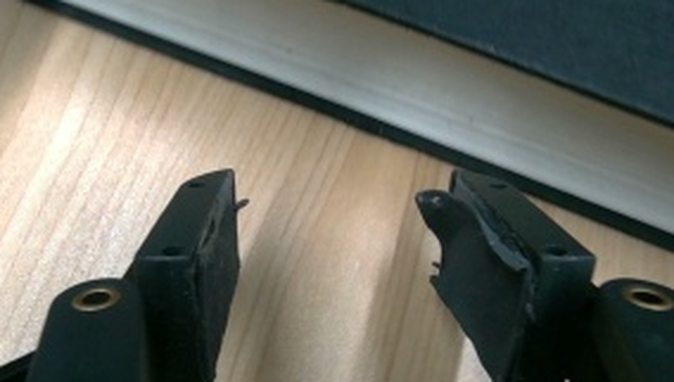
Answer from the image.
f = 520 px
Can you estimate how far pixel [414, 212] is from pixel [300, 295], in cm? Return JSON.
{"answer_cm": 3.2}
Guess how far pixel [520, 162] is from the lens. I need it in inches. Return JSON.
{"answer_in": 4.7}
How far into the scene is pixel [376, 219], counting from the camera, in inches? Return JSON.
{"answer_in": 4.6}
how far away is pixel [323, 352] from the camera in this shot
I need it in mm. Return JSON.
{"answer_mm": 104}
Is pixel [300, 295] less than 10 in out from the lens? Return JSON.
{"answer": true}
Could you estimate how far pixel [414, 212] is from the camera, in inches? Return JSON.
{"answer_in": 4.7}
